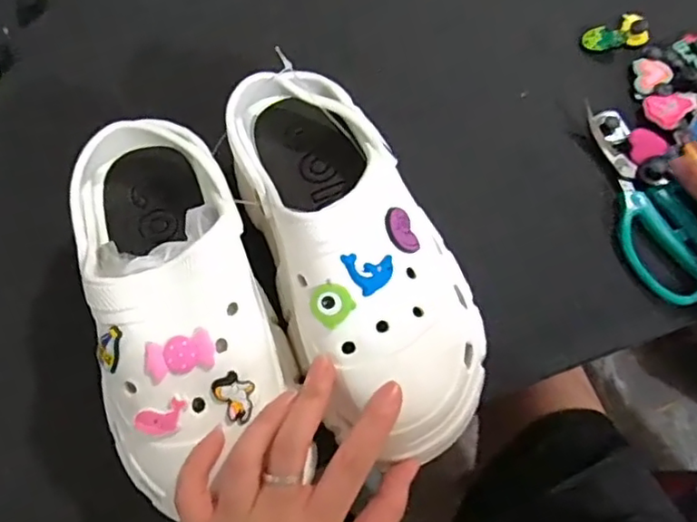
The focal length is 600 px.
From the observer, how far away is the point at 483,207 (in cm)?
50.0

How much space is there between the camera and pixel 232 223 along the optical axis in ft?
1.083

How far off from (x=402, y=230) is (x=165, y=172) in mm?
159

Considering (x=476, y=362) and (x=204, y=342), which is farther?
(x=476, y=362)

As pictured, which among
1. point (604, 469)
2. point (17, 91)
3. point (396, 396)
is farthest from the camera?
point (604, 469)

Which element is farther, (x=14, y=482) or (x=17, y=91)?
(x=17, y=91)

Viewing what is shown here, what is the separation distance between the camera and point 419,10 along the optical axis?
51.0cm

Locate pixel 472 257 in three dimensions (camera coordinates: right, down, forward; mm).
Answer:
(105, -3, 515)

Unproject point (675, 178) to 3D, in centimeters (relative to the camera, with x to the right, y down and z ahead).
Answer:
(22.5, -5.7, 42.8)

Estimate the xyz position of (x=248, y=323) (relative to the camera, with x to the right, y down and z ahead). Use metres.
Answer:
(-0.055, 0.034, 0.321)

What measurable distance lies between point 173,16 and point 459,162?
10.84 inches

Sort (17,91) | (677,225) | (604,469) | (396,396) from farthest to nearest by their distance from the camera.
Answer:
1. (604,469)
2. (17,91)
3. (677,225)
4. (396,396)

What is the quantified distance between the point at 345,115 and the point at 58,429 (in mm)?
274

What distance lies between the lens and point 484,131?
492mm

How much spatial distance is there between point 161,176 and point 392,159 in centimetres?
14.7

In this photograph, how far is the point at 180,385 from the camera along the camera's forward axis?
30.5 centimetres

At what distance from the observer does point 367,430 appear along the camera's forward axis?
0.293 metres

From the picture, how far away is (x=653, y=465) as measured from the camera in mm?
1136

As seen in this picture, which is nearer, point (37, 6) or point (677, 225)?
point (677, 225)

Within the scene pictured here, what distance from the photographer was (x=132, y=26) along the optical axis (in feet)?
1.639

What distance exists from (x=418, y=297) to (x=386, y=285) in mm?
22

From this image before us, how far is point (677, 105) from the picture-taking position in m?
0.449

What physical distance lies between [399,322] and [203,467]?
0.126 meters
